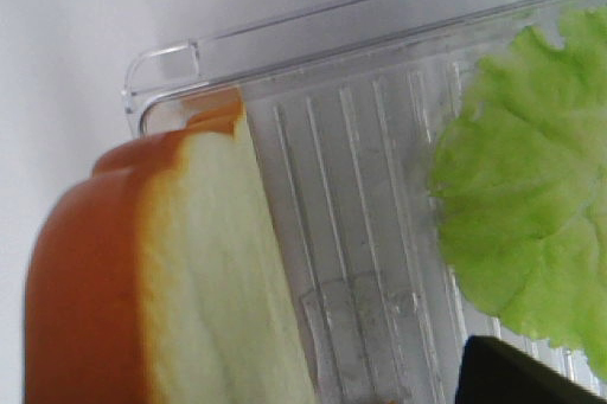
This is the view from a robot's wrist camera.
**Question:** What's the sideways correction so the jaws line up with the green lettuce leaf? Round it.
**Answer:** right by 0.09 metres

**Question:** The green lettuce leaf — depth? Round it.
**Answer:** 0.18 metres

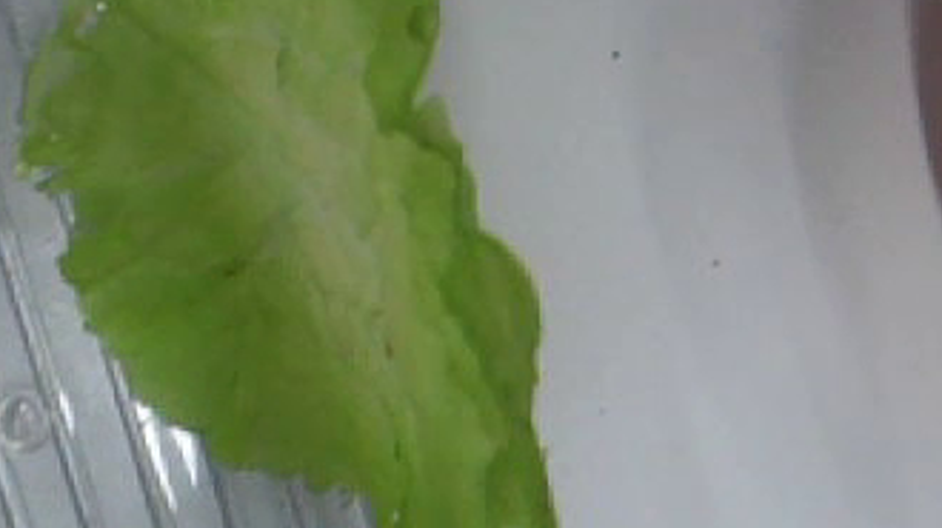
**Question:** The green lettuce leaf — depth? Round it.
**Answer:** 0.21 metres

